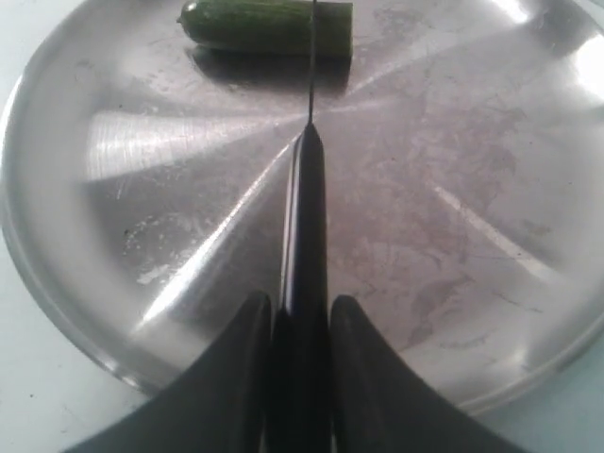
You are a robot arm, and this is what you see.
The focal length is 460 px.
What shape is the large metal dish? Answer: Round and shallow
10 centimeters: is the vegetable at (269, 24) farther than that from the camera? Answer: yes
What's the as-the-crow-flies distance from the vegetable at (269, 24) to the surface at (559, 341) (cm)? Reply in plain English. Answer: Straight-line distance, the vegetable at (269, 24) to the surface at (559, 341): 16.8 centimeters.
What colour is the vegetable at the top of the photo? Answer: The vegetable is green.
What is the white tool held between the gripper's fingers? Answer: The held tool is black, not white.
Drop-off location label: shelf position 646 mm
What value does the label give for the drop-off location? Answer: The label gives the drop-off location as 646 mm.
